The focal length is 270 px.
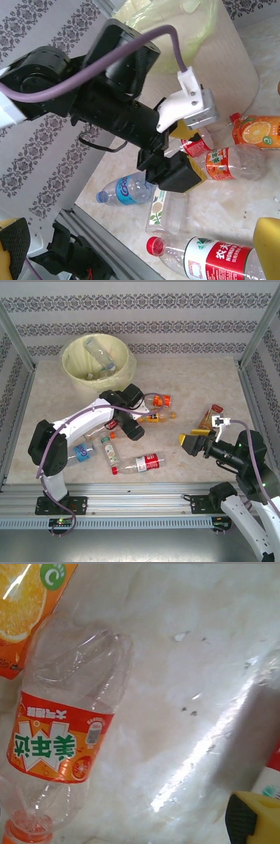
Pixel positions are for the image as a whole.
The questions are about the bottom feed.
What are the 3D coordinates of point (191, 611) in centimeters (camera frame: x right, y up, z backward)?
(3.5, 6.3, -18.6)

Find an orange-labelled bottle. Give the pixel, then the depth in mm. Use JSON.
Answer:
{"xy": [61, 744], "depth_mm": 134}

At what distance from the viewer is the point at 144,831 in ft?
0.694

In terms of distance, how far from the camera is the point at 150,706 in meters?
0.194

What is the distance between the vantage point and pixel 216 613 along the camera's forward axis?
18.8 centimetres

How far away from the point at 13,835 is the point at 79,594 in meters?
0.161

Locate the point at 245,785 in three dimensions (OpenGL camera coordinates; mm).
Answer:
(81, -63, -213)

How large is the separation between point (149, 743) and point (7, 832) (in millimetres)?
112

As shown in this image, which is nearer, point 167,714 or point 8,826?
point 8,826

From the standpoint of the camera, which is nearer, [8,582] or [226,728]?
[8,582]

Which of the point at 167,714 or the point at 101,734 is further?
the point at 167,714

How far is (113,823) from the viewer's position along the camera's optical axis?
0.207m

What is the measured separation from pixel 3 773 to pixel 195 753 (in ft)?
0.436

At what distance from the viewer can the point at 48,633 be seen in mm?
135

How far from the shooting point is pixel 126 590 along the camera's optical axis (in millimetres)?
178

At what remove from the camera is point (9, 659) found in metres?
0.134

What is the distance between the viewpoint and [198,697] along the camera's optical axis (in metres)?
0.197
